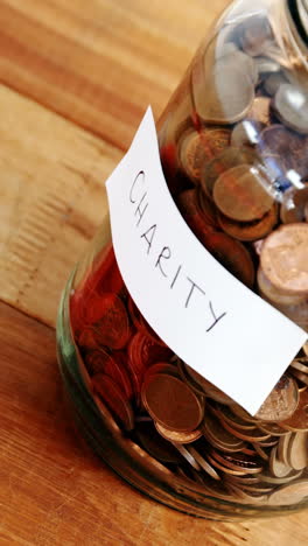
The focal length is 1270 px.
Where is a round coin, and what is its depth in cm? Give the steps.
Position in the image: (172, 403)
Edges: (145, 380), (197, 425)
Apparent size = sqrt((197 - 145)**2 + (425 - 380)**2) = 69 px
Actual size ~ 2.3 cm
Distance = focal length * actual size / apparent size = 1270 * 2.3 / 69 = 42.3 cm
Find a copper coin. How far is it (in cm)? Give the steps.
Position in the image: (224, 93)
Edges: (207, 121), (243, 67)
Apparent size = sqrt((243 - 207)**2 + (121 - 67)**2) = 65 px
Actual size ~ 2.1 cm
Distance = focal length * actual size / apparent size = 1270 * 2.1 / 65 = 41.0 cm
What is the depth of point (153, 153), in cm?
41.7
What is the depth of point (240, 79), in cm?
39.7
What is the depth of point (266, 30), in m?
0.398
